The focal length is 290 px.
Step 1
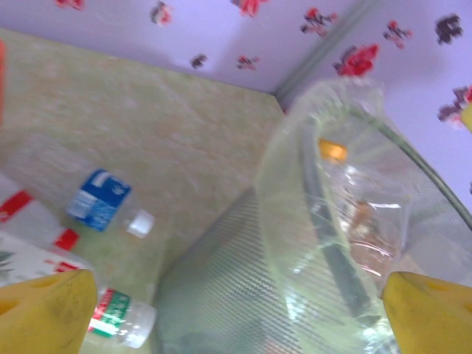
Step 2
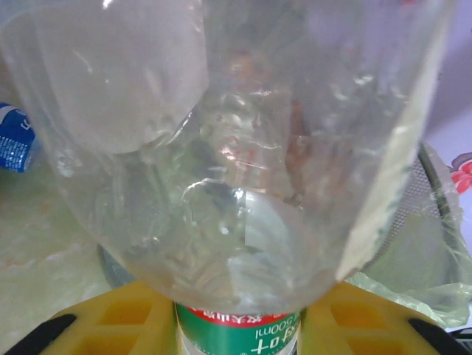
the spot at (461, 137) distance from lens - 552mm
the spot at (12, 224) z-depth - 302mm
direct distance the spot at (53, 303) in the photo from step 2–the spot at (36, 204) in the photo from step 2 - 109mm
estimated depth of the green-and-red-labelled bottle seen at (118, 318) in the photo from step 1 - 271mm
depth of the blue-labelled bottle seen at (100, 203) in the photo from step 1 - 311mm
